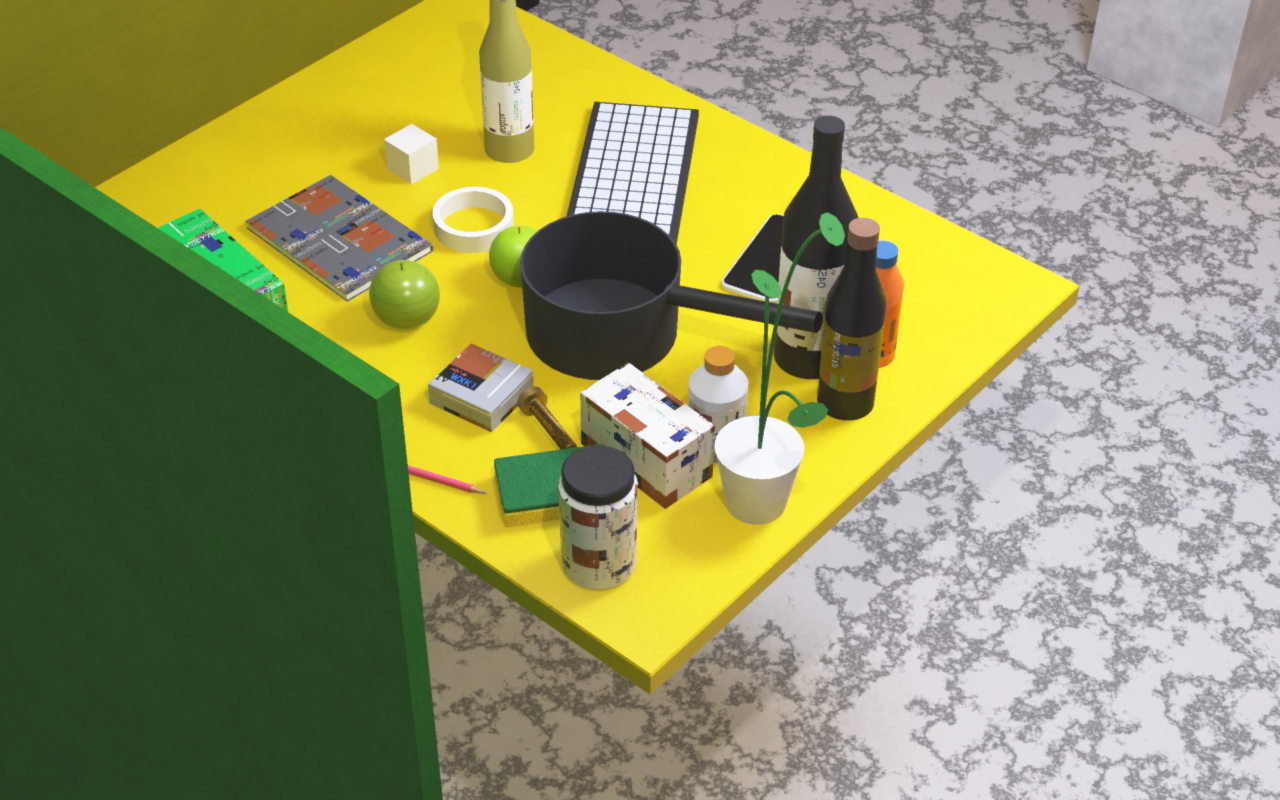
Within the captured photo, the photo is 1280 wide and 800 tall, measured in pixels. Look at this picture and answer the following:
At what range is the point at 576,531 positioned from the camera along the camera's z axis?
5.995 feet

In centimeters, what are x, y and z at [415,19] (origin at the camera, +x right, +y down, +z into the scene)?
(-29.4, -49.8, 259.4)

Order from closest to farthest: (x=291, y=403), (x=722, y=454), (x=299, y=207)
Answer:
1. (x=291, y=403)
2. (x=722, y=454)
3. (x=299, y=207)

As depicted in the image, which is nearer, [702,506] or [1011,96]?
[702,506]

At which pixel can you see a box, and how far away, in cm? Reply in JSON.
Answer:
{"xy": [649, 433], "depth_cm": 193.0}

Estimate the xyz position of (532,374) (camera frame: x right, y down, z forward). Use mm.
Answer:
(-112, -27, 2064)

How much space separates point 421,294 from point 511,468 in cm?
25.4

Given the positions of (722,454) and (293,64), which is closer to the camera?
(722,454)

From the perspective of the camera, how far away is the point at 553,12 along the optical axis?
12.710ft

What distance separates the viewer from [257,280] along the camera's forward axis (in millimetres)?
2107

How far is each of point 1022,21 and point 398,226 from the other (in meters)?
1.973

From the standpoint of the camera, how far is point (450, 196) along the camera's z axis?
2.282 meters

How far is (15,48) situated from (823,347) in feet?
3.057

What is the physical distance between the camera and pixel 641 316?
2044 millimetres

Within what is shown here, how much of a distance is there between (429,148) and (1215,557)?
130.0cm

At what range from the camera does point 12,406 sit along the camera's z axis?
1707 millimetres

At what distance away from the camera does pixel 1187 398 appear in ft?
10.127

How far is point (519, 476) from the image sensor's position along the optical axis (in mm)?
1953

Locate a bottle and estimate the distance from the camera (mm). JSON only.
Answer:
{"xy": [853, 328], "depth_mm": 1964}
